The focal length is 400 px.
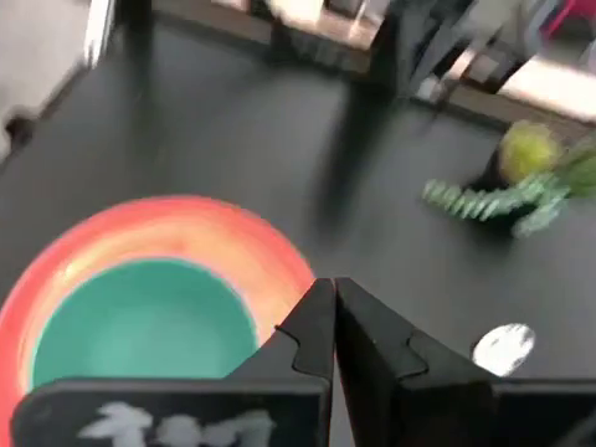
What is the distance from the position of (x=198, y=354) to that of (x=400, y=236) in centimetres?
25.5

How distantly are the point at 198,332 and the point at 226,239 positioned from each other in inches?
3.86

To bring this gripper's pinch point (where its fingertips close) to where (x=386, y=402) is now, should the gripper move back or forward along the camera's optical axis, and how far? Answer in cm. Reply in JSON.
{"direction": "back", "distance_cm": 4.8}

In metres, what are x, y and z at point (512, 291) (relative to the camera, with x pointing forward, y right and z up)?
(0.446, 0.241, -0.076)

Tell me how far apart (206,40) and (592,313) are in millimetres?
596

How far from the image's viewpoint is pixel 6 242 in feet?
1.20

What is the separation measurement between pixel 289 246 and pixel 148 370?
0.553 feet

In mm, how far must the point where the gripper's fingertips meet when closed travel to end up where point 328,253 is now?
318

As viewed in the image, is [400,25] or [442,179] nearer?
[400,25]

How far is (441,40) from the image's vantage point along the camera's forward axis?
1.110ft

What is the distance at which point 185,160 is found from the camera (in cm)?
44.9

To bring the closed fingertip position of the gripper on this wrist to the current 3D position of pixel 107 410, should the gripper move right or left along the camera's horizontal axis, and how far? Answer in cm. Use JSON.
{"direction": "left", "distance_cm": 2.5}

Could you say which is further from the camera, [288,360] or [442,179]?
[442,179]

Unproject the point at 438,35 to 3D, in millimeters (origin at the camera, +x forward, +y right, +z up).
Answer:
(335, 119, 159)

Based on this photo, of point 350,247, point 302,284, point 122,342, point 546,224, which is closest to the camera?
point 122,342

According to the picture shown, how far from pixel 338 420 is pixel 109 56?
1.645 ft

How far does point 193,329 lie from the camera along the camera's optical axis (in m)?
0.33

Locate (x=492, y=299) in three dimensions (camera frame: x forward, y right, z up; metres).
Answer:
(0.435, 0.214, -0.084)

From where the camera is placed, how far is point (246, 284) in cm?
37.9

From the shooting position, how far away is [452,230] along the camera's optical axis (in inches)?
18.57

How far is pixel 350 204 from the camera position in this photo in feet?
1.52

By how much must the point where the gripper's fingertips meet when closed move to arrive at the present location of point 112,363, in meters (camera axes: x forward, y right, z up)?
(0.204, -0.158, -0.093)

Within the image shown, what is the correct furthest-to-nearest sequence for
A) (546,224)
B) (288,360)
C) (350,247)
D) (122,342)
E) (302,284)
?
(546,224), (350,247), (302,284), (122,342), (288,360)

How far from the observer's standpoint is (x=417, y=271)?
1.430ft

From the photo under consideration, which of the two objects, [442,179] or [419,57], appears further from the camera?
[442,179]

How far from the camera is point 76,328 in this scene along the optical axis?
29.2 centimetres

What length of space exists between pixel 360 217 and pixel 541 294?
22.4cm
